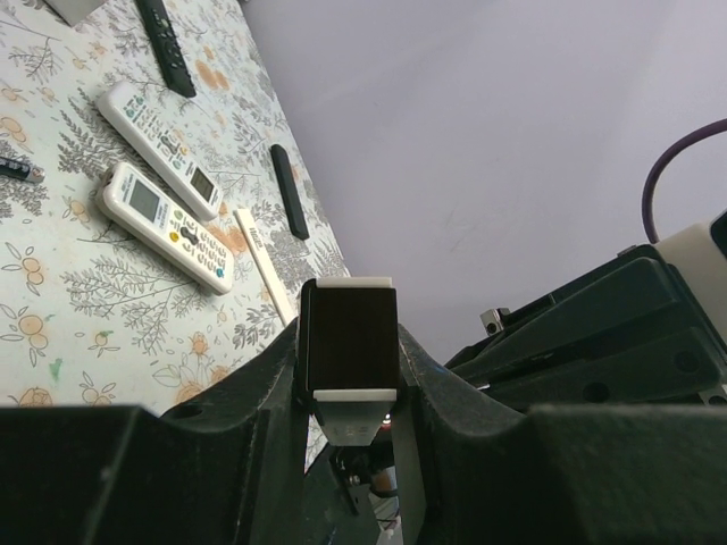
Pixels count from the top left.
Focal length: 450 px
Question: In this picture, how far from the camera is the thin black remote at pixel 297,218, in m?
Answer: 0.639 m

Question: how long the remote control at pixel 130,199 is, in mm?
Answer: 131 mm

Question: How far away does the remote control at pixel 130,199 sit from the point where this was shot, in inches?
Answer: 12.4 in

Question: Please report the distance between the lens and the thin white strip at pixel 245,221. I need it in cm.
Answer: 50.4 cm

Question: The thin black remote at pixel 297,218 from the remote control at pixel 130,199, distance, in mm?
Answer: 335 mm

